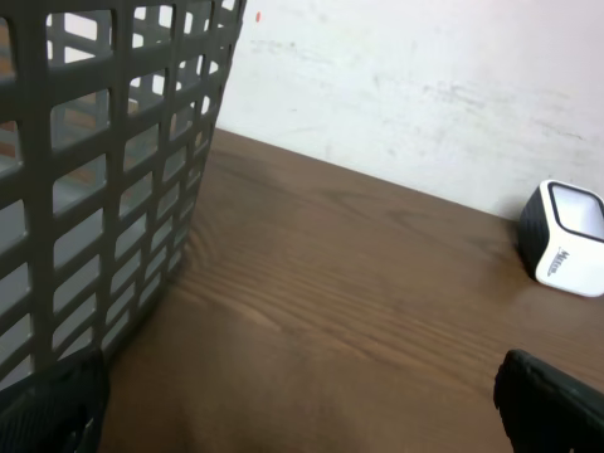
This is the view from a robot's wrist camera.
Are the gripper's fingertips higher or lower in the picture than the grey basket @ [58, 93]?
lower

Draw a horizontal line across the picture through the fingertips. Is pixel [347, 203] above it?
yes

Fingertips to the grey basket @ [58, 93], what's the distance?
9.4 cm

